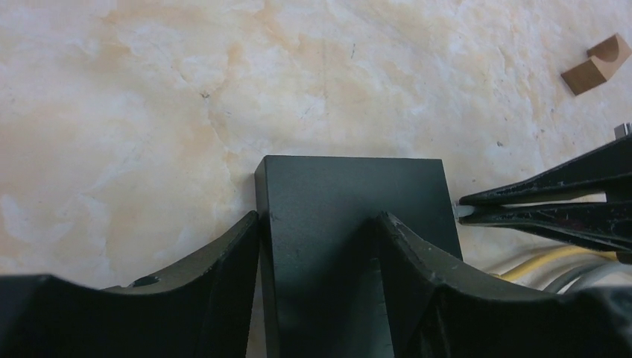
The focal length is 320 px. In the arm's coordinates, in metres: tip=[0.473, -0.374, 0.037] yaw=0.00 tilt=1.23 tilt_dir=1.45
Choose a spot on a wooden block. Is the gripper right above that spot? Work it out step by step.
Wooden block: pixel (611, 52)
Where the gripper would land: (321, 220)
Gap right in the picture: about 0.292 m
Gap up in the picture: about 0.184 m
Picture right, in the arm's axes = (cos(yaw), sin(yaw)) = (cos(0.00), sin(0.00)) = (1.000, 0.000)
Picture up, in the arm's axes = (-sin(yaw), cos(yaw)) = (0.000, 1.000)
Move = gap right * picture right + gap up * picture up = 0.292 * (1.000, 0.000) + 0.184 * (0.000, 1.000) = (0.292, 0.184) m
Goal = tip + move = (0.473, -0.374) + (0.292, 0.184) = (0.765, -0.190) m
Length of the move = sqrt(0.292^2 + 0.184^2) = 0.345 m
Lined up (within 0.02 m)? 0.345 >= 0.02, so no
